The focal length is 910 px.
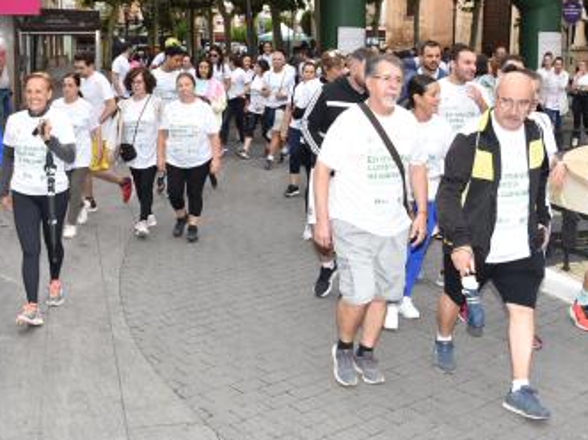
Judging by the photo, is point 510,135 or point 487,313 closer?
point 510,135

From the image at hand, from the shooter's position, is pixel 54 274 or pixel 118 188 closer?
pixel 54 274

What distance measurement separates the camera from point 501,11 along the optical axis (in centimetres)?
5409

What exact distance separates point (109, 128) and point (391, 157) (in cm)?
618

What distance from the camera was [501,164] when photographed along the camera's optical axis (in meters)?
4.92

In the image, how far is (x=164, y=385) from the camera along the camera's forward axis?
210 inches

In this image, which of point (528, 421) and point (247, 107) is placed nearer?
point (528, 421)

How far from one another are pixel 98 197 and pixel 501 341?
7.10 meters

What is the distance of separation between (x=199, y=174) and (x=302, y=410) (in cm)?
451

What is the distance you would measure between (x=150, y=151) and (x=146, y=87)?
716mm

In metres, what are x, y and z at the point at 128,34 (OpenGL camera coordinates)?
(-13.68, 15.41, -74.63)

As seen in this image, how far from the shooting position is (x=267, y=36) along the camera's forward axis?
60729 millimetres

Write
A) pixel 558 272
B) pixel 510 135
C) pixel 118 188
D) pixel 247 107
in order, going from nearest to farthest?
pixel 510 135
pixel 558 272
pixel 118 188
pixel 247 107

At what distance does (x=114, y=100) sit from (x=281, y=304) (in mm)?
4156

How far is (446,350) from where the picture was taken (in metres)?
5.73

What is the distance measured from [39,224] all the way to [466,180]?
3.08 metres

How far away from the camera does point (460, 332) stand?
6530 millimetres

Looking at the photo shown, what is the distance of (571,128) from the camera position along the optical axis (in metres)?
21.8

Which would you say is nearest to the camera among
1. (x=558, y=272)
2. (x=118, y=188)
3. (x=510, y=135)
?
(x=510, y=135)

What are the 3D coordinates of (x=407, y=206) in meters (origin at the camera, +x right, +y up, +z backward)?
(0.64, 0.08, -5.31)

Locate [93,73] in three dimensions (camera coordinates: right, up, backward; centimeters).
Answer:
(-235, 172, -1051)

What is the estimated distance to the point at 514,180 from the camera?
16.3ft

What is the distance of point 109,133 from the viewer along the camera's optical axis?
10.6 metres
